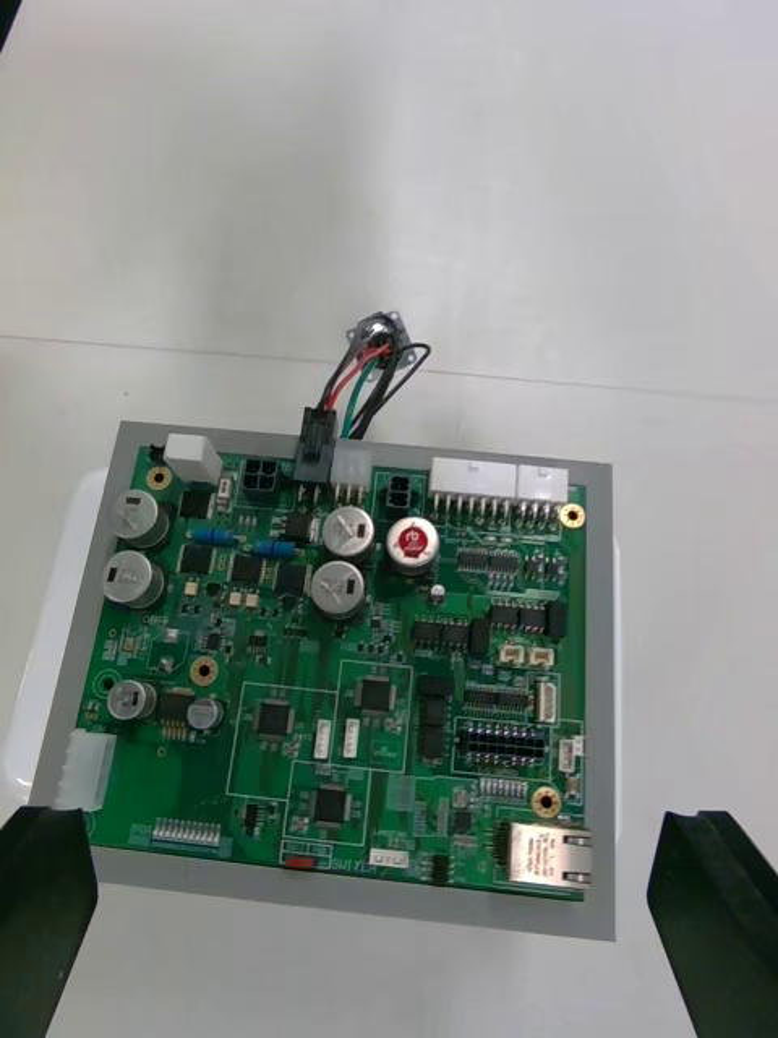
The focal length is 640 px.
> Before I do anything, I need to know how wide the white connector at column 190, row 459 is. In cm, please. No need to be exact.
2 cm
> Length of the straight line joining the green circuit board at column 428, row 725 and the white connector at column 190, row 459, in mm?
123 mm
